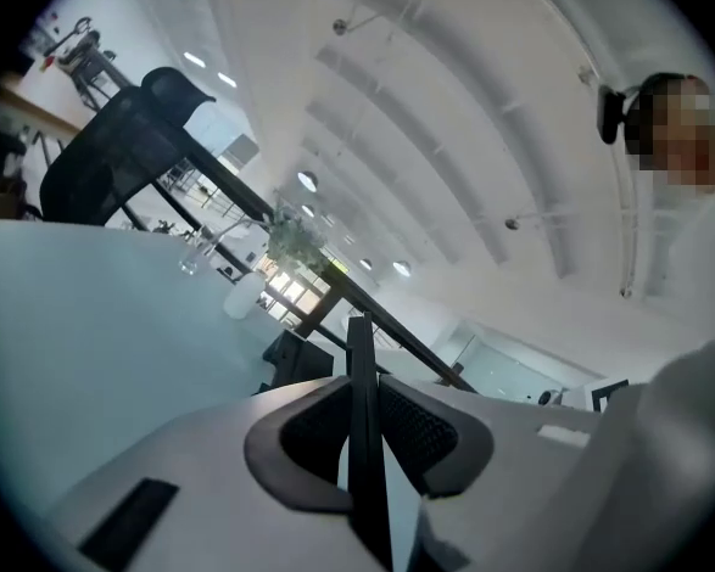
1. Distance of the spot at [415, 340] relative to the spot at [271, 135] in meters? A rough figure will do.
5.2 metres
2. The spot at [356, 138]: more than 2.4 metres from the lens or not? Return a boolean.
true
3. how far behind the spot at [311, 321], depth-wise, is the spot at [271, 135] in meters? A rough figure will do.
2.7 metres
